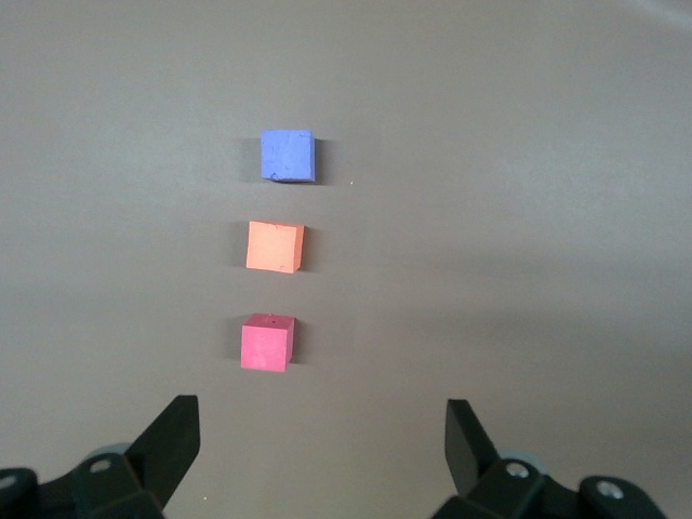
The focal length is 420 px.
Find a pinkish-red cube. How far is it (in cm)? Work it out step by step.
Location: (266, 344)
Endpoints: (265, 370), (269, 314)
Size in the image = √((269 - 265)² + (370 - 314)²) = 56 px
Physical size ≈ 7.7 cm
Depth = focal length × physical size / size in the image = 420 × 7.7 / 56 = 57.8 cm
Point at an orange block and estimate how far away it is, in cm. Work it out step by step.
Location: (273, 247)
Endpoints: (272, 271), (277, 224)
Size in the image = √((277 - 272)² + (271 - 224)²) = 47 px
Physical size ≈ 5.9 cm
Depth = focal length × physical size / size in the image = 420 × 5.9 / 47 = 52.7 cm
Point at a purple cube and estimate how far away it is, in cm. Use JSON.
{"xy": [289, 157], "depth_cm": 51.4}
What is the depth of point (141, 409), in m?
0.62
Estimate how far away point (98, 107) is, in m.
0.56
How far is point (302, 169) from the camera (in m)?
0.52
